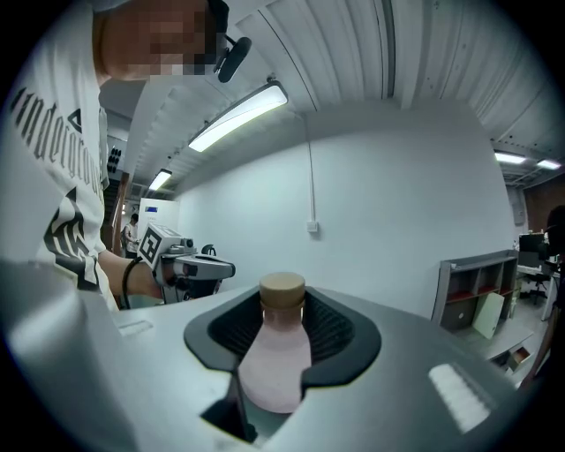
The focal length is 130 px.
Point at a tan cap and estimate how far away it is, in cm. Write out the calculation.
Location: (282, 291)
Edge pixels: (259, 290), (304, 290)
Size in the image = 304 - 259 = 45 px
Physical size ≈ 3.1 cm
Depth = focal length · physical size / size in the image = 130 · 3.1 / 45 = 9.0 cm
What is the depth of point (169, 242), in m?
0.213
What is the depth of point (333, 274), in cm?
101.2
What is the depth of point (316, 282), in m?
1.067
